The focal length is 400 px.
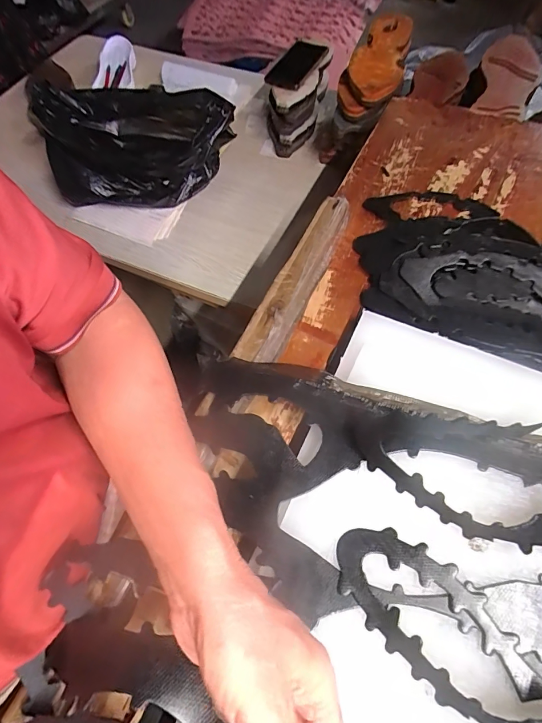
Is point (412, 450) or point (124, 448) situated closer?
point (124, 448)

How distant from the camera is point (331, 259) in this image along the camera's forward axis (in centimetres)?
50.3

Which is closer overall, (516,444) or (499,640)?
(499,640)

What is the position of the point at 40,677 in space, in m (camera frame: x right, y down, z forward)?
(-0.168, 0.229, 0.292)

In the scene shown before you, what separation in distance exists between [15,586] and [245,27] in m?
2.795

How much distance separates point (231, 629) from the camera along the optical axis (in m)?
0.206

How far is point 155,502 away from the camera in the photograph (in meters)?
0.248

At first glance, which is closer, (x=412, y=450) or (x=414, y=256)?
(x=412, y=450)

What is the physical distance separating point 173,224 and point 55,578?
0.656 metres

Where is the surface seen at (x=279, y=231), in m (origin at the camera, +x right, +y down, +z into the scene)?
(0.017, -0.257, 0.790)

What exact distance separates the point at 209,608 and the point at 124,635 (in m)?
0.114

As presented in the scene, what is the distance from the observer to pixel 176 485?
0.819 feet

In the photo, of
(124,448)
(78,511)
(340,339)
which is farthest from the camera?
(340,339)

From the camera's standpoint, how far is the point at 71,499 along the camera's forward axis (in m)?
0.304

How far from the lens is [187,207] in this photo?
0.830 meters

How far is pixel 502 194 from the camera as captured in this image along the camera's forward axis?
1.765ft

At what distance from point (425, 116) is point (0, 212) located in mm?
611

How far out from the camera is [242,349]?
0.427m

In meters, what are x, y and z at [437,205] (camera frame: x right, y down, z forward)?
(0.220, -0.206, 0.530)

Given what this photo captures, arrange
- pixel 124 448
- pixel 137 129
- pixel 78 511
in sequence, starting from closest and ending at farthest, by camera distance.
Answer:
pixel 124 448, pixel 78 511, pixel 137 129

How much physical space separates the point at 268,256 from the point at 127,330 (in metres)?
0.490

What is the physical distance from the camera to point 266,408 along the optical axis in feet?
1.372

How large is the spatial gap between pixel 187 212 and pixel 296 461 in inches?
25.50
